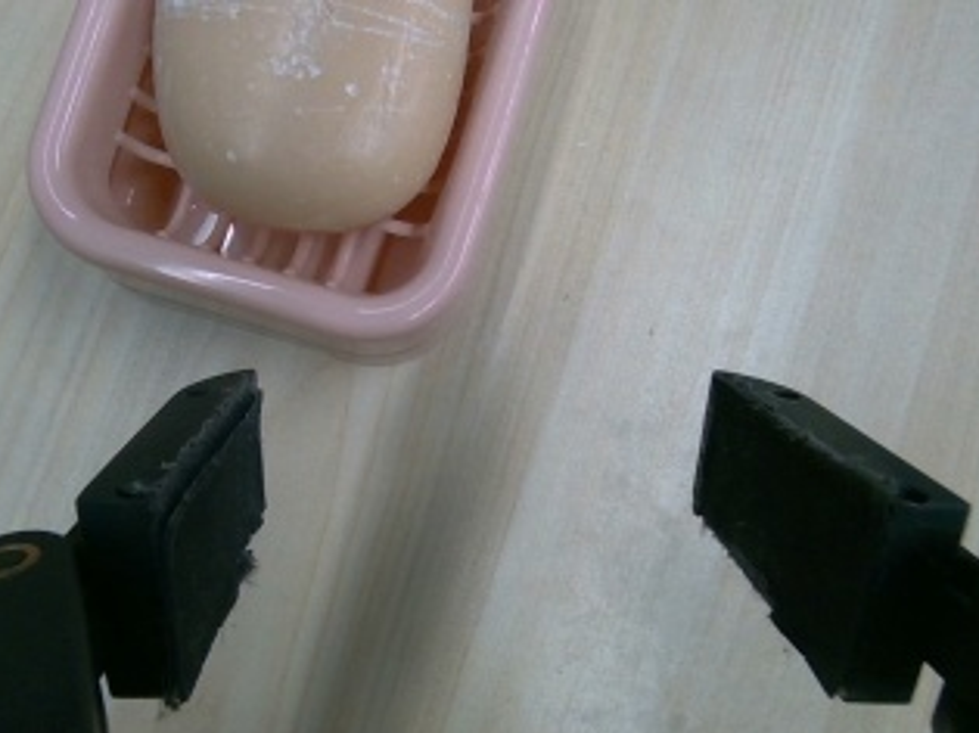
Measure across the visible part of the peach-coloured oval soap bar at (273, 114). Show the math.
Physical size: about 5.2 cm
Edges: (160, 114), (455, 114)
Apparent size = 455 - 160 = 295 px
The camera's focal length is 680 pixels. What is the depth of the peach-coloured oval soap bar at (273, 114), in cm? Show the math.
Depth = focal length * physical size / apparent size = 680 * 5.2 / 295 = 12.0 cm
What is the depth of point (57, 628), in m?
0.06
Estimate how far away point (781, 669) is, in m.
0.15
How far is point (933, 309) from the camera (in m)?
0.16
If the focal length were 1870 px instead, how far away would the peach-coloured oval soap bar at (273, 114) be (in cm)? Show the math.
Depth = focal length * physical size / apparent size = 1870 * 5.2 / 295 = 33.0 cm
